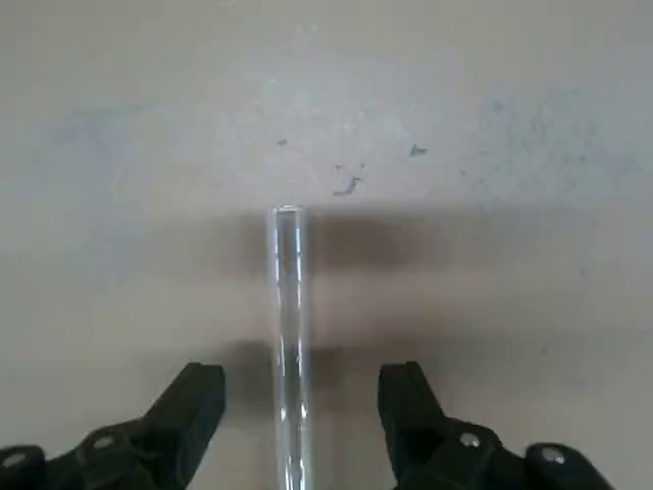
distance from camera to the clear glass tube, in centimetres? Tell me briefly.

The depth is 18.3 cm.

